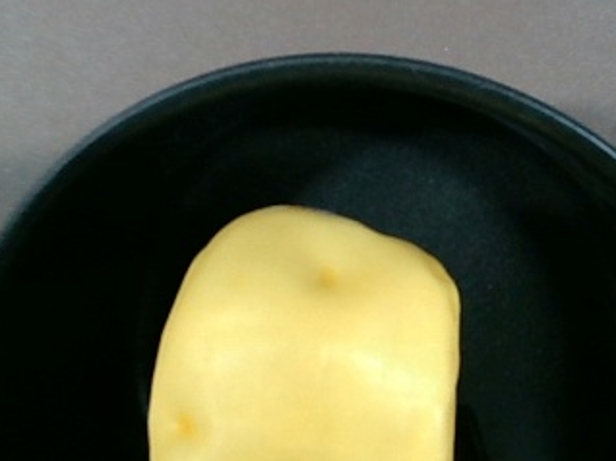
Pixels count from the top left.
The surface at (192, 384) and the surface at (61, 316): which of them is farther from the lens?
the surface at (61, 316)

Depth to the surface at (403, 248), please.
about 5in

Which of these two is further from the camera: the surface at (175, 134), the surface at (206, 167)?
the surface at (206, 167)

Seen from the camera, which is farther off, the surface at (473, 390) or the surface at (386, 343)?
the surface at (473, 390)

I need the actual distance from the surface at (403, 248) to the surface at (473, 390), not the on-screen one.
about 4in

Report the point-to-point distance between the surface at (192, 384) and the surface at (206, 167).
about 4in

